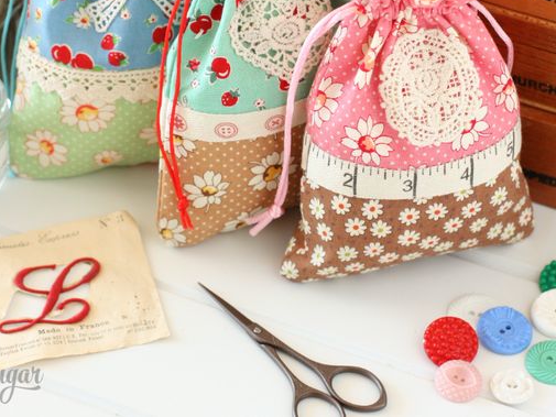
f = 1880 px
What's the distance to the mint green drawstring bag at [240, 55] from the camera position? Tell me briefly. It's roughly 0.812 m from the lens.
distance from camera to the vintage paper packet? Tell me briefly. Its depth is about 0.832 m.
